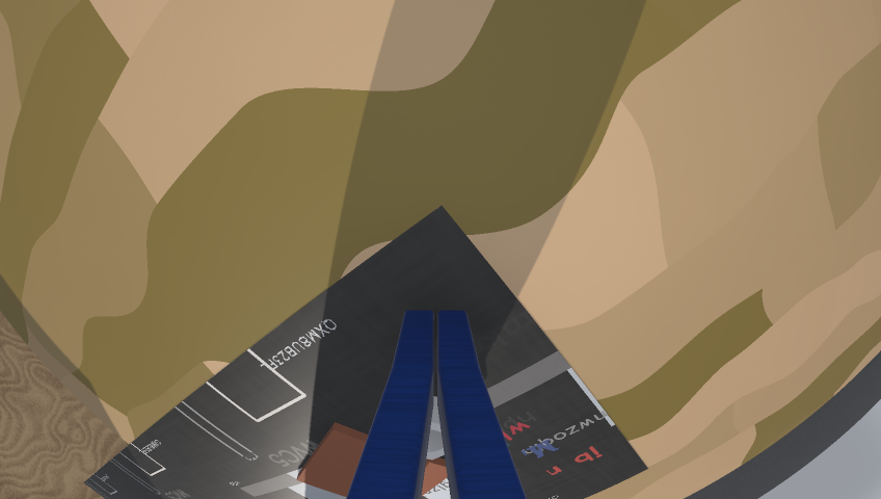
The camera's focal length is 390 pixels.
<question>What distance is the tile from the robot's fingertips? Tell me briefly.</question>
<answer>The fingertips are 9.2 cm from the tile.</answer>
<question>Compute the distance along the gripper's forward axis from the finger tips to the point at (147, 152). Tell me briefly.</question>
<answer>0.5 cm forward.</answer>
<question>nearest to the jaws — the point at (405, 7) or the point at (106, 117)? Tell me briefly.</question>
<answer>The point at (405, 7).</answer>
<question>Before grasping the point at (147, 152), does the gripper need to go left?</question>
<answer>Yes</answer>
